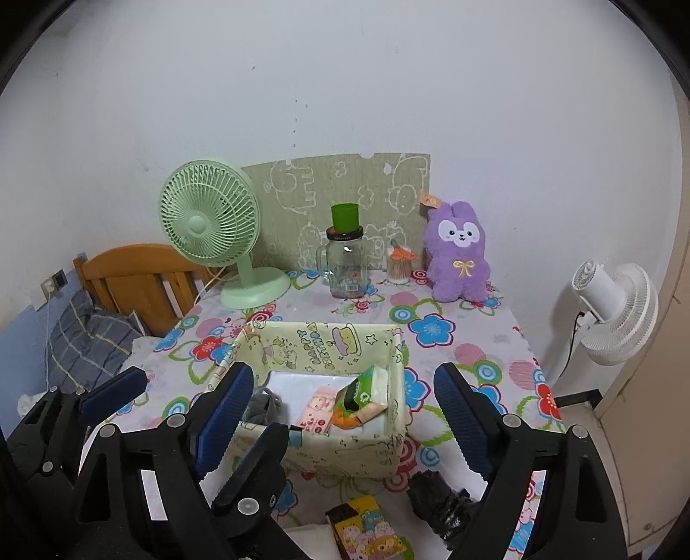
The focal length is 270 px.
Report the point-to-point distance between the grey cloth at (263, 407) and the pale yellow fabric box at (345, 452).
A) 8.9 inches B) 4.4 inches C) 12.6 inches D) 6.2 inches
B
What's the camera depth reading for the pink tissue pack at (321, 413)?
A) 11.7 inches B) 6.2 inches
A
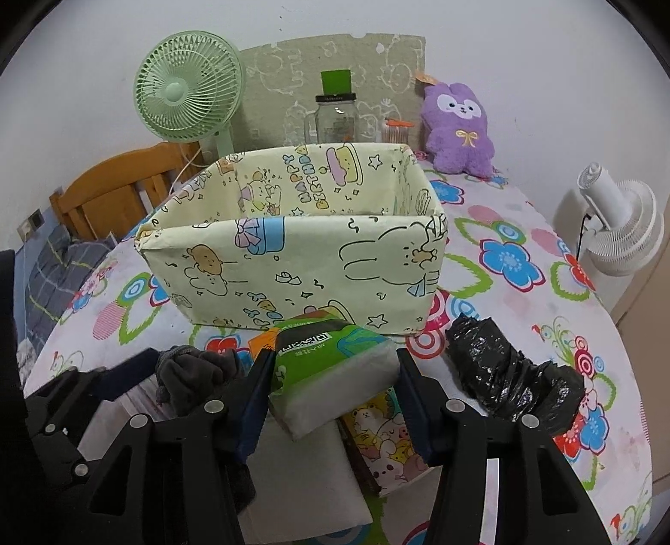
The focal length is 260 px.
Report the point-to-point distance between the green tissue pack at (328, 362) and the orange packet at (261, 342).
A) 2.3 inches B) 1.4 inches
A
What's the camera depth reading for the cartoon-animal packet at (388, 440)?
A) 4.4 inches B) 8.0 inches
A
